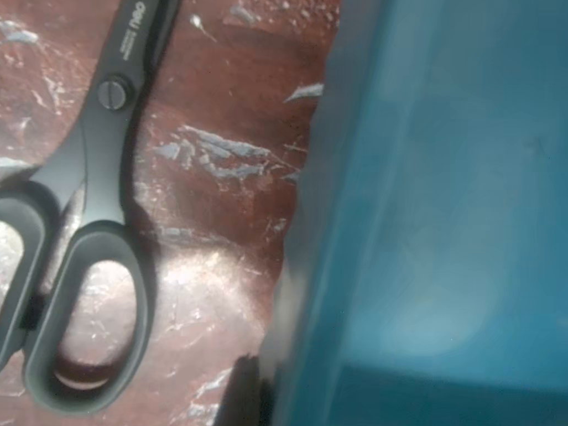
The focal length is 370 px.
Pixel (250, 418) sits 7.7cm from the camera.
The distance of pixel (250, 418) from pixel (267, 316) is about 6.6cm.
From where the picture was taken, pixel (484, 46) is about 10.9cm away.
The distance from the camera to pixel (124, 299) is 13.0cm.
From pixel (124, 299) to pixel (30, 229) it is 3.8cm.
